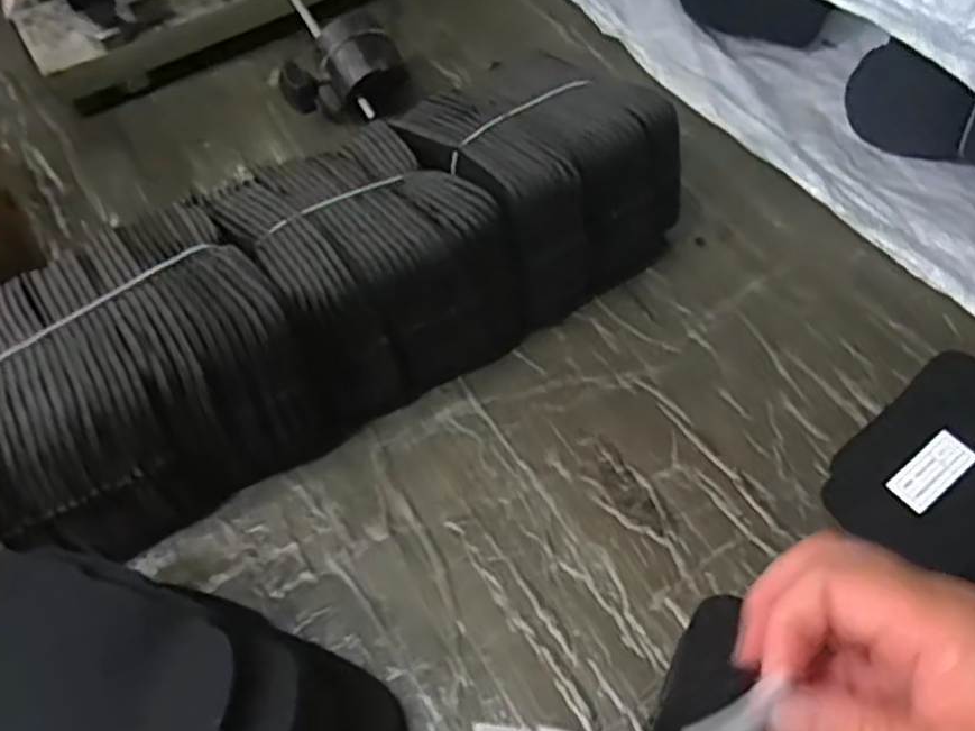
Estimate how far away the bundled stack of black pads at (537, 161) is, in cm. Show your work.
Endpoints: (500, 64), (643, 269)
True size ≈ 15.3 cm
Size in the image = √((643 − 500)² + (269 − 64)²) = 250 px
Focal length ≈ 840 px
Depth = focal length × true size / size in the image = 840 × 15.3 / 250 = 51.4 cm
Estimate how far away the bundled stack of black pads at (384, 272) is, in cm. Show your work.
Endpoints: (324, 151), (439, 385)
True size ≈ 14.9 cm
Size in the image = √((439 − 324)² + (385 − 151)²) = 261 px
Depth = focal length × true size / size in the image = 840 × 14.9 / 261 = 48.0 cm
